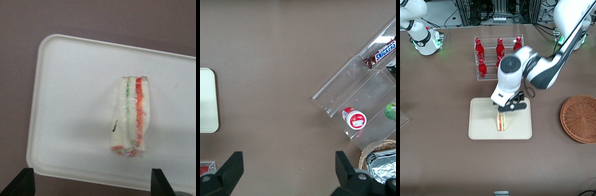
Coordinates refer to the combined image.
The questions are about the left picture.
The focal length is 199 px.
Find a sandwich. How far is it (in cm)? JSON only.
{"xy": [131, 117], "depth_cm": 34.3}
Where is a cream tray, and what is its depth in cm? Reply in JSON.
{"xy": [72, 84], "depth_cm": 36.9}
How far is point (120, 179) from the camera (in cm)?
39.1
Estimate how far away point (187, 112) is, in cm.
37.5
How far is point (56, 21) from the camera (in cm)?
35.8
